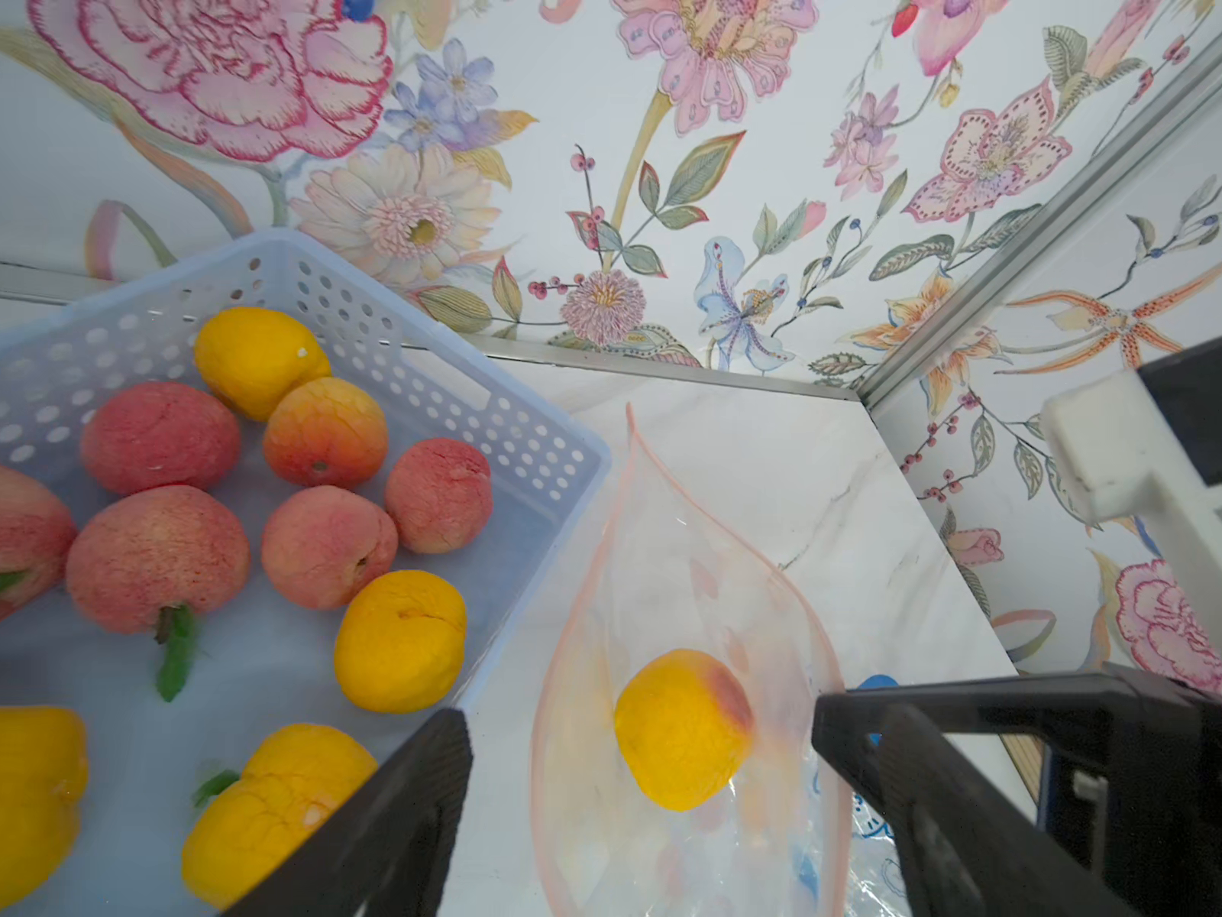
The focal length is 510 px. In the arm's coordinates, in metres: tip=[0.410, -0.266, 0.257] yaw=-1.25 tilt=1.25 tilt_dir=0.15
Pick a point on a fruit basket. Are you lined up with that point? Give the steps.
Fruit basket: pixel (90, 358)
Going straight down, the gripper lands at: (445, 868)
Gap right in the picture ≈ -0.230 m
Gap up in the picture ≈ 0.176 m
Picture right, in the arm's axes = (cos(yaw), sin(yaw)) = (cos(-1.25), sin(-1.25)) = (0.315, -0.949)
Picture up, in the arm's axes = (-sin(yaw), cos(yaw)) = (0.949, 0.315)
Move = gap right · picture right + gap up · picture up = -0.230 · (0.315, -0.949) + 0.176 · (0.949, 0.315) = (0.095, 0.274) m
New position = tip + move = (0.410, -0.266) + (0.095, 0.274) = (0.505, 0.008) m
Length of the move = √(0.095² + 0.274²) = 0.290 m
Lined up (within 0.02 m)? 0.290 ≥ 0.02, so no
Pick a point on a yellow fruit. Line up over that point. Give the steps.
Yellow fruit: pixel (401, 635)
Going straight down, the gripper lands at: (445, 868)
Gap right in the picture ≈ -0.053 m
Gap up in the picture ≈ 0.079 m
Picture right, in the arm's axes = (cos(yaw), sin(yaw)) = (cos(-1.25), sin(-1.25)) = (0.315, -0.949)
Picture up, in the arm's axes = (-sin(yaw), cos(yaw)) = (0.949, 0.315)
Move = gap right · picture right + gap up · picture up = -0.053 · (0.315, -0.949) + 0.079 · (0.949, 0.315) = (0.058, 0.075) m
New position = tip + move = (0.410, -0.266) + (0.058, 0.075) = (0.468, -0.191) m
Length of the move = √(0.058² + 0.075²) = 0.095 m
Already lined up (within 0.02 m)? 0.095 ≥ 0.02, so no
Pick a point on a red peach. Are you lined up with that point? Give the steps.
Red peach: pixel (329, 539)
Going straight down, the gripper lands at: (445, 868)
Gap right in the picture ≈ -0.100 m
Gap up in the picture ≈ 0.115 m
Picture right, in the arm's axes = (cos(yaw), sin(yaw)) = (cos(-1.25), sin(-1.25)) = (0.315, -0.949)
Picture up, in the arm's axes = (-sin(yaw), cos(yaw)) = (0.949, 0.315)
Move = gap right · picture right + gap up · picture up = -0.100 · (0.315, -0.949) + 0.115 · (0.949, 0.315) = (0.078, 0.131) m
New position = tip + move = (0.410, -0.266) + (0.078, 0.131) = (0.488, -0.135) m
Length of the move = √(0.078² + 0.131²) = 0.152 m
Lined up (within 0.02 m)? 0.152 ≥ 0.02, so no
